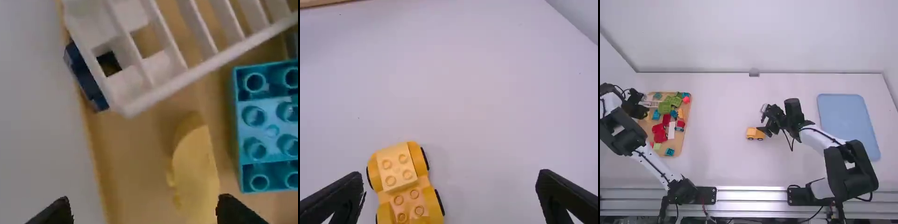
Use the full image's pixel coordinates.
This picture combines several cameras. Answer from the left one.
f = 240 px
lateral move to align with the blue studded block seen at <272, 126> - 6.3 centimetres right.
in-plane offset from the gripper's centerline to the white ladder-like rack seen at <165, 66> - 0.8 centimetres right and 5.1 centimetres up.
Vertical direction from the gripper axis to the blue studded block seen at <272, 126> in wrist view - Up.
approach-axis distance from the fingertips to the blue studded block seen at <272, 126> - 3.6 centimetres.
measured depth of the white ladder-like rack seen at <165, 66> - 9.3 centimetres.
